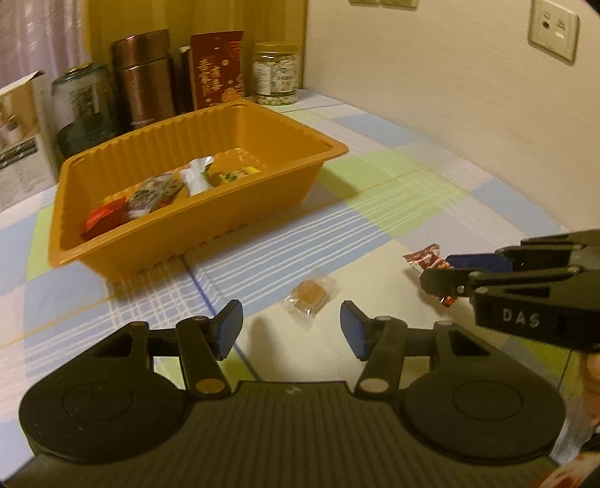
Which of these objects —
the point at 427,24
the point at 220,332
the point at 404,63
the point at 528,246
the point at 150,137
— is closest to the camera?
the point at 220,332

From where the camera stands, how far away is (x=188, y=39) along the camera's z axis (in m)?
0.436

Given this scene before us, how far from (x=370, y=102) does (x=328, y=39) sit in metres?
0.197

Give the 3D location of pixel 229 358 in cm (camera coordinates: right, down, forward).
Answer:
(-4.2, 8.0, 17.2)

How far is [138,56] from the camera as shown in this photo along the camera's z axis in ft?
1.096

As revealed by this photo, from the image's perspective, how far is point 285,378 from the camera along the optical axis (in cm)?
16.3

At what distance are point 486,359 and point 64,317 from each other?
276 millimetres

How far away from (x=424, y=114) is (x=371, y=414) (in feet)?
1.775

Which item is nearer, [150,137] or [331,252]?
[331,252]

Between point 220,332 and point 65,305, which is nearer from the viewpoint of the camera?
point 220,332

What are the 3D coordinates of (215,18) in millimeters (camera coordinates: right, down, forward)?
(-162, -457, 438)

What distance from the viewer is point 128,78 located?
35.0 cm

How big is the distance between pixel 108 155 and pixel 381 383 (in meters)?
0.364

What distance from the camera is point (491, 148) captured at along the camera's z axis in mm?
373

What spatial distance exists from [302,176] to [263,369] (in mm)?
166

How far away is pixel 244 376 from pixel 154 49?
48.1 cm

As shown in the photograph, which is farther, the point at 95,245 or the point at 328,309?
the point at 328,309

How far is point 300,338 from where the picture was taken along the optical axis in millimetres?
185

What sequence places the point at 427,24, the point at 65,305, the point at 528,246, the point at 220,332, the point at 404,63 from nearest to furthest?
the point at 220,332 < the point at 528,246 < the point at 65,305 < the point at 427,24 < the point at 404,63

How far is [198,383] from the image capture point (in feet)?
0.201

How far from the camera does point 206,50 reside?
400 mm

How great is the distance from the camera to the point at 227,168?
1.144 feet

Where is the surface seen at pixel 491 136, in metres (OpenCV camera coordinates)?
(0.334, -0.171, 0.364)
